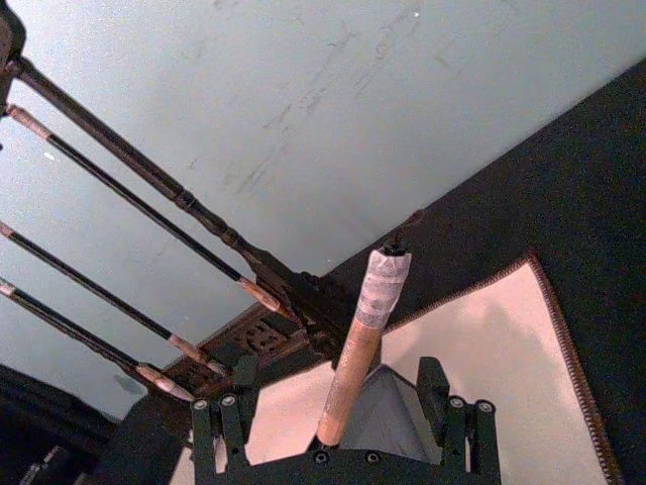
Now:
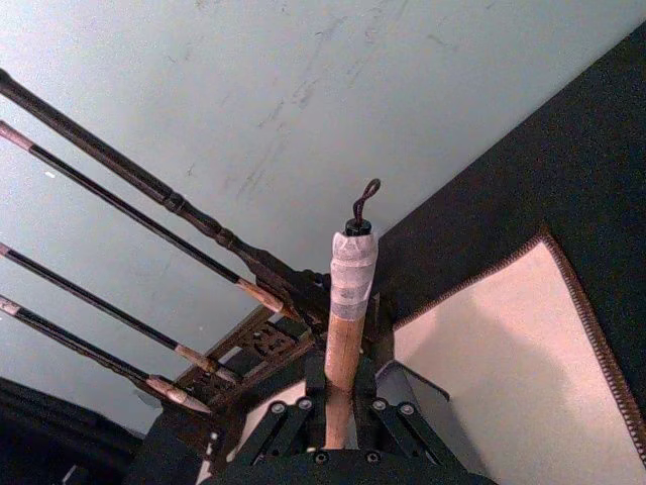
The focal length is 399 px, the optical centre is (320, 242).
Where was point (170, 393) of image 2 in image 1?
[158, 381]
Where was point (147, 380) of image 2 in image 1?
[137, 367]
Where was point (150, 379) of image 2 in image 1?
[140, 366]
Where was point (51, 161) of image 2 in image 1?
[69, 151]
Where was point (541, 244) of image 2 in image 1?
[526, 265]
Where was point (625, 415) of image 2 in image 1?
[589, 426]
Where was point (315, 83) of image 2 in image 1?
[323, 91]
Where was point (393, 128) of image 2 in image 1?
[394, 141]
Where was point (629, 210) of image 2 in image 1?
[607, 241]
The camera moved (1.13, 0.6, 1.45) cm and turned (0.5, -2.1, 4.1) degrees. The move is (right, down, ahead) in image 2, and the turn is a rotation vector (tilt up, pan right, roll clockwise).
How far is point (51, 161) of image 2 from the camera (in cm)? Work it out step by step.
Same point in image 1: (69, 151)
Lens distortion: small
With the camera's turn undone = (69, 151) rotated by (-0.5, 2.1, -4.1) degrees = (84, 174)
Parallax in x = 84 - 51 = 33 px
Pixels from centre = 84 - 320 = -236 px
Depth = (focal length · move right - pixels from centre · move ahead) / parallax = (399 · 1.13 - (-236) · 1.45) / 33 = (450.87 - (-342.2)) / 33 = 793.07 / 33 = 24.0 cm
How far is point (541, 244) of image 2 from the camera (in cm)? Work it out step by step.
Same point in image 1: (526, 265)
Lens distortion: small
With the camera's turn undone = (526, 265) rotated by (-0.5, 2.1, -4.1) degrees = (546, 253)
Parallax in y = 253 - 244 = 9 px, too small to triangulate
Estimated depth ≈ 25.4 cm
